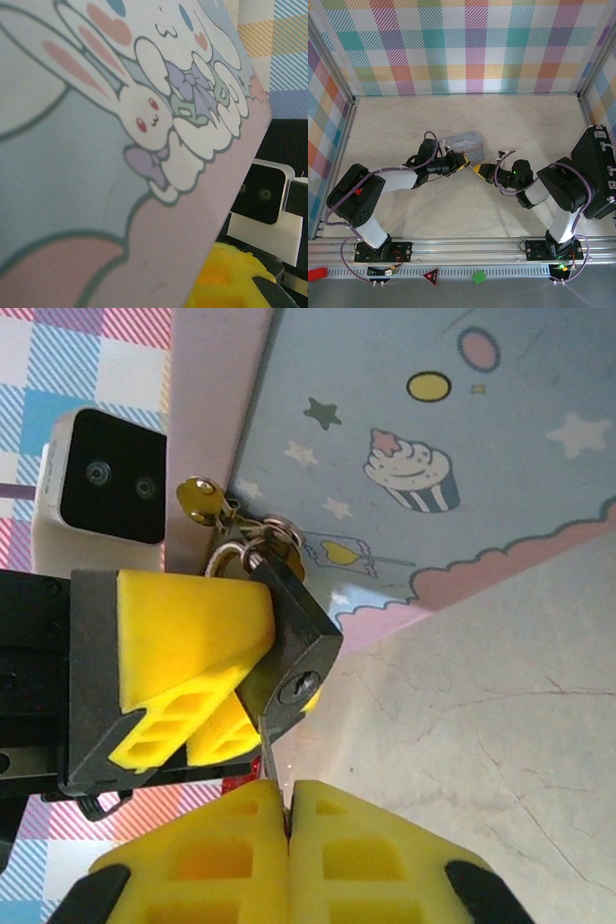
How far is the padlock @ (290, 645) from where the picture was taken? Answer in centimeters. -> About 11.3 centimetres.
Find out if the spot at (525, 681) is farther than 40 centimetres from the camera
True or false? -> False.
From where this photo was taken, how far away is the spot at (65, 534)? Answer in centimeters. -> About 17.4 centimetres.
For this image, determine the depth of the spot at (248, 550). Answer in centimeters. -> About 12.7 centimetres.
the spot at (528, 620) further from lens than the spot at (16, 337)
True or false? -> False.
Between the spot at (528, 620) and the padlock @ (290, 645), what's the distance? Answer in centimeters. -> About 9.9 centimetres.
